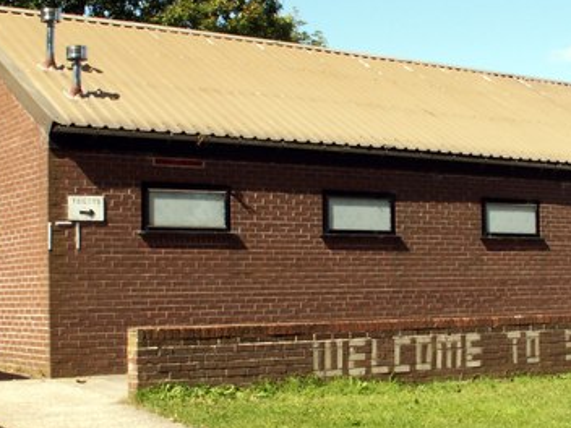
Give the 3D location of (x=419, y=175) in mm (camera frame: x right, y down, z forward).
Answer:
(2099, -600, 17140)

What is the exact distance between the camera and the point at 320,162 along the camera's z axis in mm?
16201

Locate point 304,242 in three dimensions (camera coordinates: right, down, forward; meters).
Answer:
(0.27, 0.41, 16.01)

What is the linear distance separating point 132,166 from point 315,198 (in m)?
2.90

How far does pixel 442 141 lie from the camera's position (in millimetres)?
17676

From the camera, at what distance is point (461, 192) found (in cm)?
1759

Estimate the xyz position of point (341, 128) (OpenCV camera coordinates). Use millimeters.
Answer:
(861, -1307, 16869)

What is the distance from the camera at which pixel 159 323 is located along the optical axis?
48.4 ft

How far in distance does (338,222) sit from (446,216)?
203cm

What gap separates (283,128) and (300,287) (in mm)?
2336

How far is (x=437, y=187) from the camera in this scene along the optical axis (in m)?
17.3

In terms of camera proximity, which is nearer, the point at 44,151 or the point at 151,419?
the point at 151,419

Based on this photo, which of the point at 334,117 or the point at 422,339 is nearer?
the point at 422,339

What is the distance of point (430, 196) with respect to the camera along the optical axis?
17.3m

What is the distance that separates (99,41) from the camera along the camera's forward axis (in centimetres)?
1821

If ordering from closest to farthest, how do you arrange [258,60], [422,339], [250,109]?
[422,339] < [250,109] < [258,60]

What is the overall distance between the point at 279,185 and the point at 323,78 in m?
4.49

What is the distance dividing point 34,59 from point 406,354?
23.8 ft

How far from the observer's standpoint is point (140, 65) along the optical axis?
17443 mm

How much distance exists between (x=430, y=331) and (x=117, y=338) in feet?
13.5

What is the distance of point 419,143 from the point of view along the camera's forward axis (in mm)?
17205

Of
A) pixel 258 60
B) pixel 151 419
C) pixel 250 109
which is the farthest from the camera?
pixel 258 60
